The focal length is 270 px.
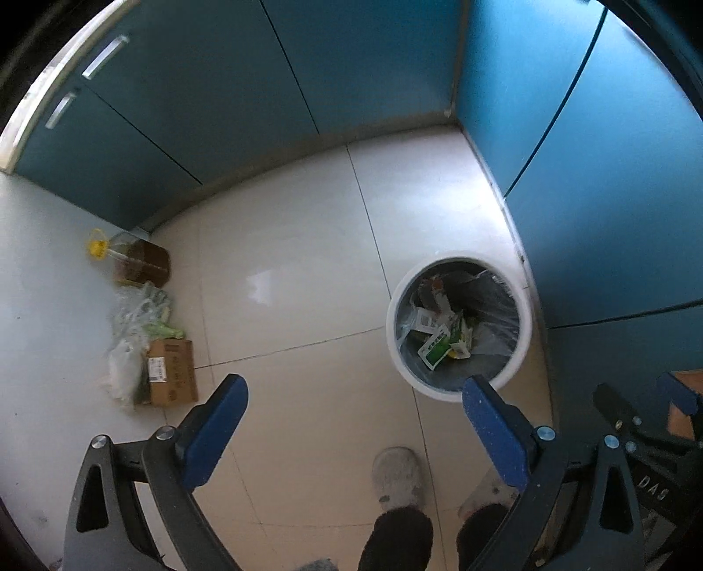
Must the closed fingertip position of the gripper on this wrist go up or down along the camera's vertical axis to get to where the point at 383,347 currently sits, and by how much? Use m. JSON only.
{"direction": "down", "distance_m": 0.092}

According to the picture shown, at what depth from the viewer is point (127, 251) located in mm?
639

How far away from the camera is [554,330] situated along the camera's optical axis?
47.7 centimetres

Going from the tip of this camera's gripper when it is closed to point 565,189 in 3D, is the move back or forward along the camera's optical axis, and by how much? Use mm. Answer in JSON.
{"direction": "forward", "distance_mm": 198}

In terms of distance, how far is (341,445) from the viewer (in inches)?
25.79

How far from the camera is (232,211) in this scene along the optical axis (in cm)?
83.1

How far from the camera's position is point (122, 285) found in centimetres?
68.1

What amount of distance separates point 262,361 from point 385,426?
390 millimetres

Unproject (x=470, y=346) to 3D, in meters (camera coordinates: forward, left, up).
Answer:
(0.555, -0.265, -0.107)

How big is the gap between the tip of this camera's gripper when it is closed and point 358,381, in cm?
57.7

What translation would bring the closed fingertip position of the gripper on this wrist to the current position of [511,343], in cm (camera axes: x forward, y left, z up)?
(27.9, -28.2, -4.4)

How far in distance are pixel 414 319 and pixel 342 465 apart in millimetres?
473

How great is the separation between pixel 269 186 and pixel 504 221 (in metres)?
0.755

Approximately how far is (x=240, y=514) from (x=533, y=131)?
1347mm

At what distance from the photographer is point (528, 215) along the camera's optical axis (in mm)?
483

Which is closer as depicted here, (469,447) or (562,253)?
(562,253)

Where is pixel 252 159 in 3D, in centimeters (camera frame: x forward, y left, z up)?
(71.3, 31.1, 43.5)

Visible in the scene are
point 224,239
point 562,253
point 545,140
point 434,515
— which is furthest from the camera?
point 224,239

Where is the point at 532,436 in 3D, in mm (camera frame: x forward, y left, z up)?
(64, -58, -45)

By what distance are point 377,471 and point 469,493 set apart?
0.987 feet

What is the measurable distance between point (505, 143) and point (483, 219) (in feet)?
0.845

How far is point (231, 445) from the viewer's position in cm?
70.1

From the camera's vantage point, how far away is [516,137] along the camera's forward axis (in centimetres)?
40.8

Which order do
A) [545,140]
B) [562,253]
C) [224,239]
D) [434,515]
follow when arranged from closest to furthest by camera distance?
[545,140], [562,253], [434,515], [224,239]

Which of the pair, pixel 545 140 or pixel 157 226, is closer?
pixel 545 140

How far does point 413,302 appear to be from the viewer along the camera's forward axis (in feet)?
1.618

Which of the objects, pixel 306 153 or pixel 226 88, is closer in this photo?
pixel 226 88
